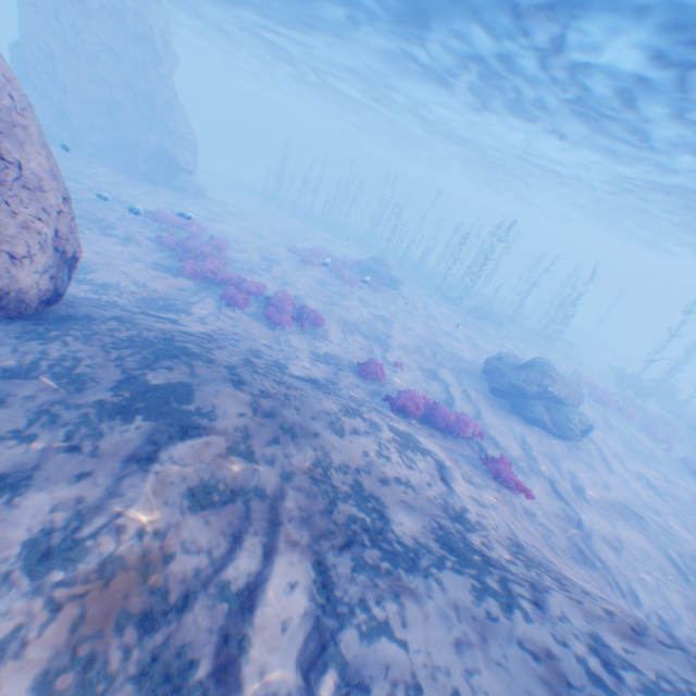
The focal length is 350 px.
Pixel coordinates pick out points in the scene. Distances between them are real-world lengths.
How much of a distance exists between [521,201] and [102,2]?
50.3m

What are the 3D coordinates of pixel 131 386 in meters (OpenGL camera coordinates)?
(-3.25, -0.58, -5.21)

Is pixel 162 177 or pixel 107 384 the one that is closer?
pixel 107 384

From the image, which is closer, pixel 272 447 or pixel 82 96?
pixel 272 447

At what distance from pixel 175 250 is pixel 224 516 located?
15.0 metres

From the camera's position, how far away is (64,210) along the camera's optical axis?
23.2 feet

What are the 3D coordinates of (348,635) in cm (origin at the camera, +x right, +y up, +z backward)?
(1, -292, -353)

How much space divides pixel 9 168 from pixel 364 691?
930cm

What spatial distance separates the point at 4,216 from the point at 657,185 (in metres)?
30.8

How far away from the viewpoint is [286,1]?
1909 centimetres

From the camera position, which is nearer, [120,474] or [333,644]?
[333,644]

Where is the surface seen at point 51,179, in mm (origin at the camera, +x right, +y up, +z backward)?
(-5811, 3295, -6824)

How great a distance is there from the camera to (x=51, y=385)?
475 cm

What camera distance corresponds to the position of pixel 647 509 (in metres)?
11.8

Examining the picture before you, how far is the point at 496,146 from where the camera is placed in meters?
28.8

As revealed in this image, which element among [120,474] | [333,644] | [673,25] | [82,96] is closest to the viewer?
[333,644]

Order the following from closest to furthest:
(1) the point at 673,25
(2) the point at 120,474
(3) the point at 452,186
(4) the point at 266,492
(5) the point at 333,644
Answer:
(5) the point at 333,644
(2) the point at 120,474
(4) the point at 266,492
(1) the point at 673,25
(3) the point at 452,186

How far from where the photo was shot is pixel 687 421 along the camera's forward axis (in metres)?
26.8

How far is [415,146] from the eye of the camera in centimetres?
4447

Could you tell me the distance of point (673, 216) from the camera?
87.2ft

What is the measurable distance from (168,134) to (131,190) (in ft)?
29.0

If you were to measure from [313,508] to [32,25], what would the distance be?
111 feet

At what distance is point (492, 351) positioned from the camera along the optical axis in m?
22.3
